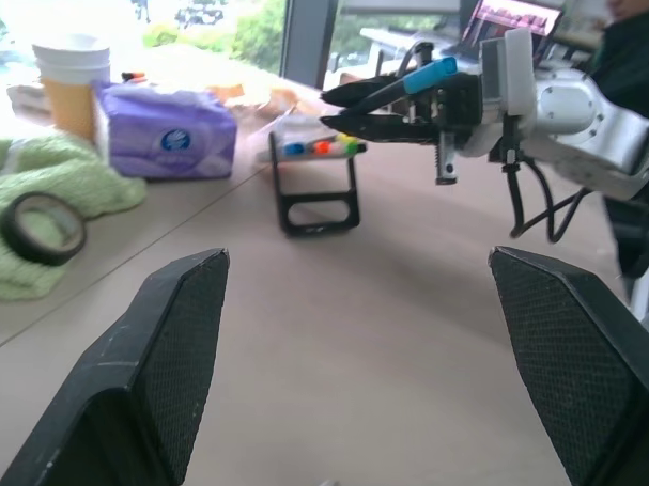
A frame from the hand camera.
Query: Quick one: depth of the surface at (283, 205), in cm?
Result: Somewhere near 36.1 centimeters.
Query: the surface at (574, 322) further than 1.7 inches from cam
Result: yes
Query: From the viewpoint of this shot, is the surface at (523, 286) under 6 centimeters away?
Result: no
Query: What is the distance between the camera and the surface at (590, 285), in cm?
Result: Approximately 7.2 centimeters.
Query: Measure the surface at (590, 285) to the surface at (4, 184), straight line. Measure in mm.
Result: I get 335 millimeters.
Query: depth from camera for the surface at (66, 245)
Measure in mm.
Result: Estimated at 275 millimeters.
